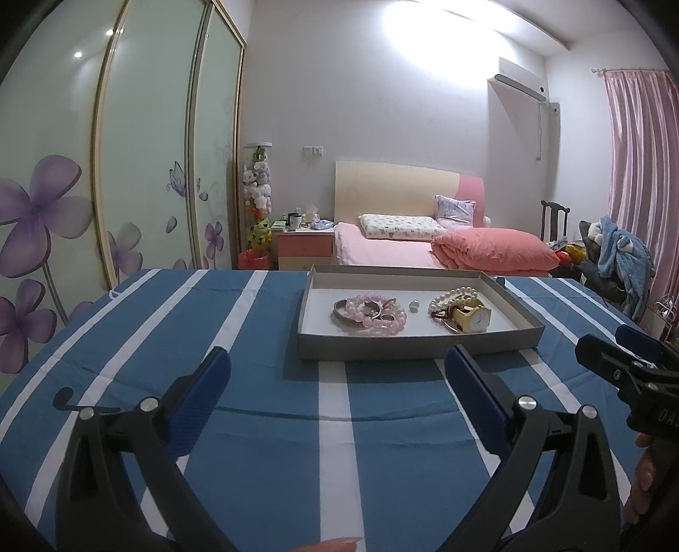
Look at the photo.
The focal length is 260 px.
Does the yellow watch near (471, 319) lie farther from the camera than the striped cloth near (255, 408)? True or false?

True.

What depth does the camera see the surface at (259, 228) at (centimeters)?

207.8 cm.

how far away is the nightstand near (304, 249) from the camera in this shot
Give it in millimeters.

2053 mm.

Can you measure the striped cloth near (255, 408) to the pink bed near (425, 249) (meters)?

1.728 m.

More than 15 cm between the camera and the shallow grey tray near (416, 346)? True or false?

True.

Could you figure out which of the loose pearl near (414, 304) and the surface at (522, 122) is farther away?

The surface at (522, 122).

